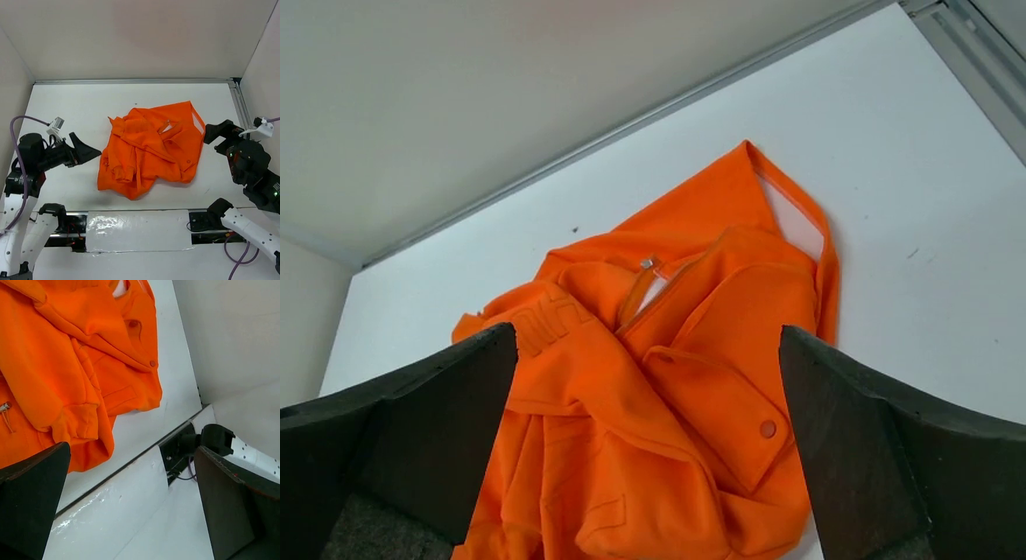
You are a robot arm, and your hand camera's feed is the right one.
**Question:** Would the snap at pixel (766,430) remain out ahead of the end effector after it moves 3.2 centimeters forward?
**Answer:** yes

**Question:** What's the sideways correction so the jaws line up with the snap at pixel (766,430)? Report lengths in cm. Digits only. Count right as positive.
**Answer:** 9.6

